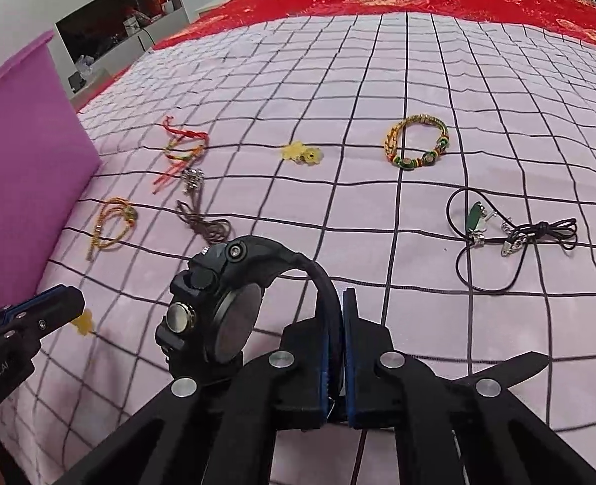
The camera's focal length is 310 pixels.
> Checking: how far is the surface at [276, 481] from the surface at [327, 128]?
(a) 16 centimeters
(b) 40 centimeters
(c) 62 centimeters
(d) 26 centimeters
d
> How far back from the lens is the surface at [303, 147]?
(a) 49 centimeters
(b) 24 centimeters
b
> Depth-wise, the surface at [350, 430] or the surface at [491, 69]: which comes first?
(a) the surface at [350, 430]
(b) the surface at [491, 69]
a
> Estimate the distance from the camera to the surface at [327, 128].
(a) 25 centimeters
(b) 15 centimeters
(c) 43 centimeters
a
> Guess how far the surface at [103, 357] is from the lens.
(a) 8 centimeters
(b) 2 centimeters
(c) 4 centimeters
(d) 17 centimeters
d
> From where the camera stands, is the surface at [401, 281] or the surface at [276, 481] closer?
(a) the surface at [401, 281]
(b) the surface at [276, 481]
b
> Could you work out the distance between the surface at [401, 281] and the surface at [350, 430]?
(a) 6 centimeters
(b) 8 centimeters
b
